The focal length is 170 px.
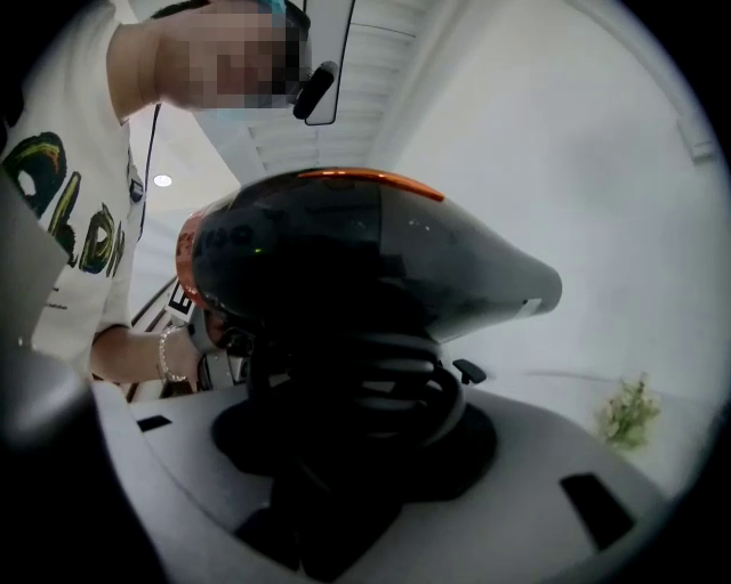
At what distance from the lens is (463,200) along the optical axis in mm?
688

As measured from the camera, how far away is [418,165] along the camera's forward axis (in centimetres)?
89.6

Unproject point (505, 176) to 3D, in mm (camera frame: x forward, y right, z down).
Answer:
(458, 512, -411)

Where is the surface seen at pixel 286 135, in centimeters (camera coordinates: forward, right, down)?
(105.7, -64.1, -125.6)

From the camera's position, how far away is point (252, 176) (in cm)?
129.3

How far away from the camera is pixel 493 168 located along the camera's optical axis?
0.49m

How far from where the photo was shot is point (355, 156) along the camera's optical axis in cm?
154.7

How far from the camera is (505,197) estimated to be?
490 millimetres

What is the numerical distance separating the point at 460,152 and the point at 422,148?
0.31m

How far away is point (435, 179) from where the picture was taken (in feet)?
2.65

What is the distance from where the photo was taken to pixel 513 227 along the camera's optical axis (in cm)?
49.8

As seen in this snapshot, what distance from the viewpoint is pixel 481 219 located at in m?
0.63

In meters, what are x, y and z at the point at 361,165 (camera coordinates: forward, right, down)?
(1.696, -0.037, -1.378)
